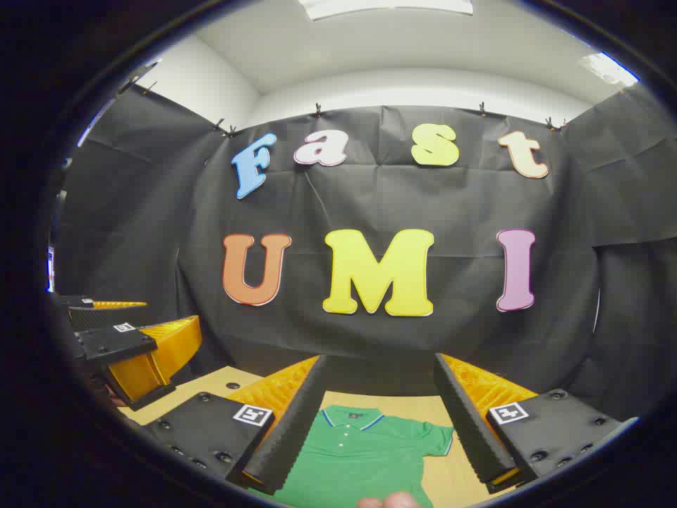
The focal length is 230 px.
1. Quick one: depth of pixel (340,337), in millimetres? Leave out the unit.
712
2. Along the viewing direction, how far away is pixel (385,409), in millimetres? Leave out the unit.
542
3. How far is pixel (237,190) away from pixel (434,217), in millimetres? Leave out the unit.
849
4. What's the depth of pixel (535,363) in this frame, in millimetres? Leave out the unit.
497
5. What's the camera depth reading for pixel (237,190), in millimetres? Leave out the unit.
938
